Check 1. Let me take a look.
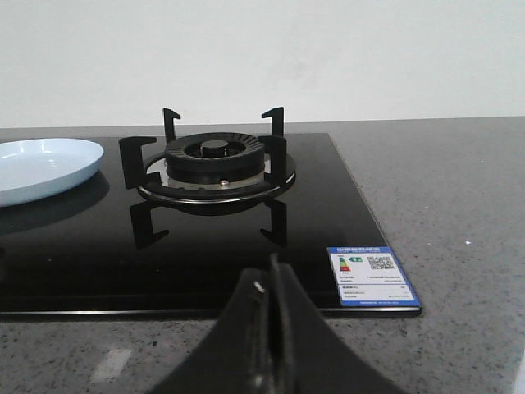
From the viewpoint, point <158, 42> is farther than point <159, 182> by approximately 269 mm.
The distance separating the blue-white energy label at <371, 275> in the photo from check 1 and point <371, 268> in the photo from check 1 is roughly 9 mm.
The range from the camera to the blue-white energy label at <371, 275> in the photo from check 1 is 264 mm.
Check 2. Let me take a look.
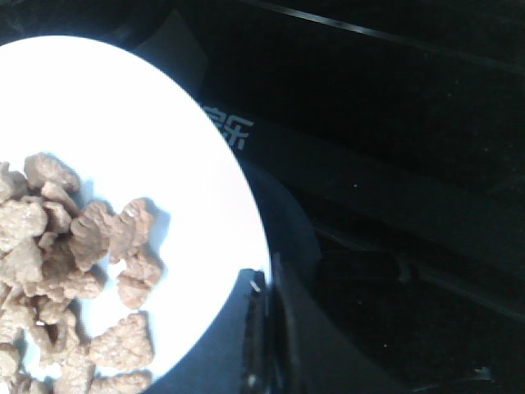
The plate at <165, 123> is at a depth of 126 mm.
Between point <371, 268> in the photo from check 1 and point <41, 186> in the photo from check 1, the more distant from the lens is point <41, 186> in the photo from check 1.
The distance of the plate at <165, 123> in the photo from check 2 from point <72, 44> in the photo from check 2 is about 35 mm.
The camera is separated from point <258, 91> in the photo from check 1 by 710 mm.
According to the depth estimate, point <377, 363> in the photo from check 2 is 161 mm from the camera.
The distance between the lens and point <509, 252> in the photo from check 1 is 303 mm.
